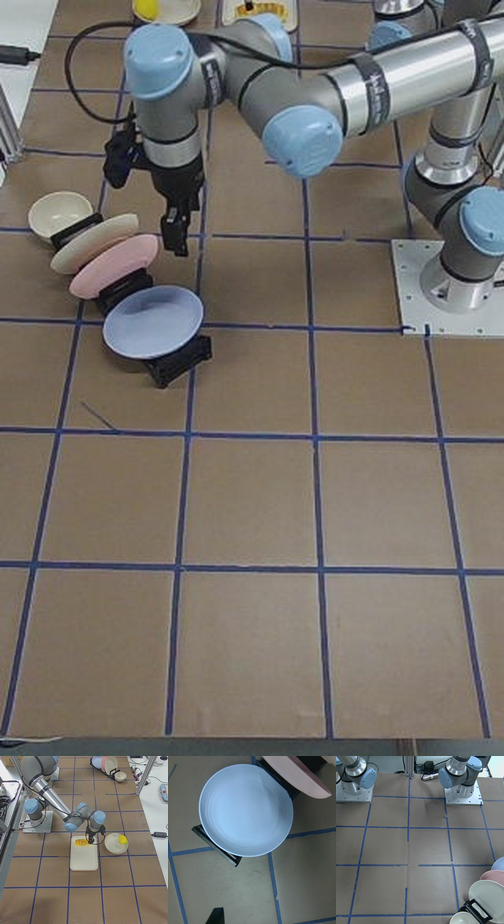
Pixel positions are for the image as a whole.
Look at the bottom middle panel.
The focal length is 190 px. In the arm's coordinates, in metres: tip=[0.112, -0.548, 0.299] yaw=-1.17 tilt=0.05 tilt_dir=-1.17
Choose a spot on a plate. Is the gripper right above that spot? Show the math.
Plate: at (246, 809)
Going straight down, the gripper lands at: (264, 852)
Gap right in the image ≈ -0.043 m
Gap up in the image ≈ 0.105 m
Image right, in the arm's axes = (cos(yaw), sin(yaw)) = (cos(-1.17), sin(-1.17)) = (0.390, -0.921)
Image up, in the arm's axes = (-sin(yaw), cos(yaw)) = (0.921, 0.390)
Move = gap right × image right + gap up × image up = -0.043 × (0.390, -0.921) + 0.105 × (0.921, 0.390) = (0.080, 0.081) m
Goal = tip + move = (0.112, -0.548) + (0.080, 0.081) = (0.192, -0.467) m
Length of the move = √(0.080² + 0.081²) = 0.114 m
Lined up (within 0.02 m)? 0.114 ≥ 0.02, so no
